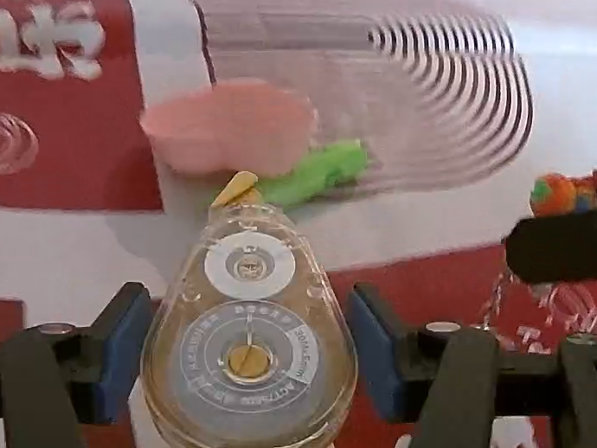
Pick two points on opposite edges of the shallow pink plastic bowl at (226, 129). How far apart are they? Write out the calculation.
True span ≈ 7.3 cm
Edges: (144, 128), (317, 128)
Span in pixels = 317 − 144 = 173 px
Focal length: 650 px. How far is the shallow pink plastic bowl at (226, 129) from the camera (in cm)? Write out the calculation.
Depth = focal length × true span / span in pixels = 650 × 7.3 / 173 = 27.4 cm
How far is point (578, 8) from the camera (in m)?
0.498
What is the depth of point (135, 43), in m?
0.335
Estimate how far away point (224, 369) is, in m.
0.129
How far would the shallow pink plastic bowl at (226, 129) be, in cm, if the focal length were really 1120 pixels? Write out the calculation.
Depth = focal length × true span / span in pixels = 1120 × 7.3 / 173 = 47.3 cm
